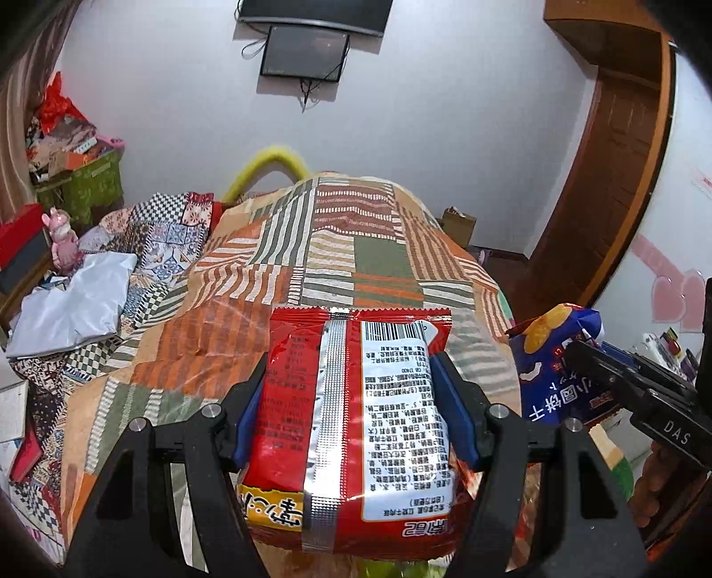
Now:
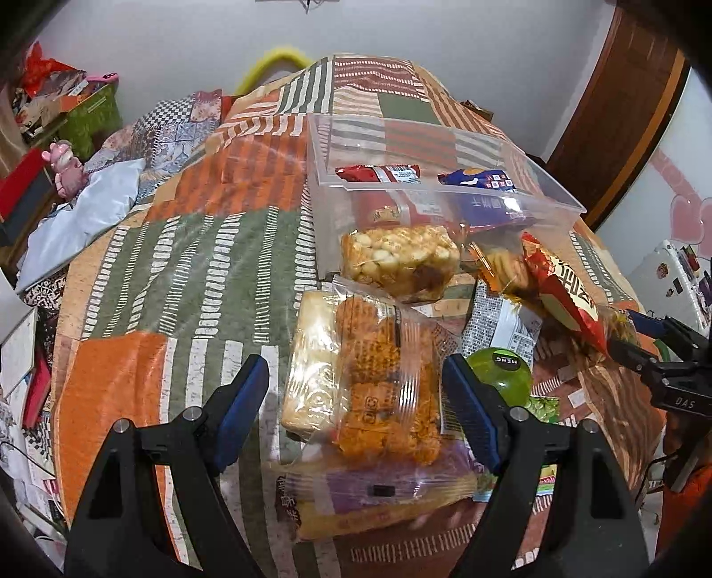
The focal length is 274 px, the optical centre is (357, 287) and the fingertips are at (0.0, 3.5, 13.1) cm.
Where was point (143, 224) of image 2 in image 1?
[131, 383]
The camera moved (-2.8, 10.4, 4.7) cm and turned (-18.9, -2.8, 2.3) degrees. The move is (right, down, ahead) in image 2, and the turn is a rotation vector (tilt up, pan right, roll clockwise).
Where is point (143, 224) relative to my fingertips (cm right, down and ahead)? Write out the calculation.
Same point in image 1: (131, 383)
Lens distortion: too large to triangulate
Depth by eye ≈ 20.7 cm
Right of the camera ≈ -21.4 cm
Down from the camera ≈ -6.3 cm
From the fingertips = (right, down, depth) - fingertips = (-21.4, -6.3, 20.7) - (0.0, 3.5, 13.1) = (-21.4, -9.8, 7.6) cm
Is that point where the fingertips would close? no
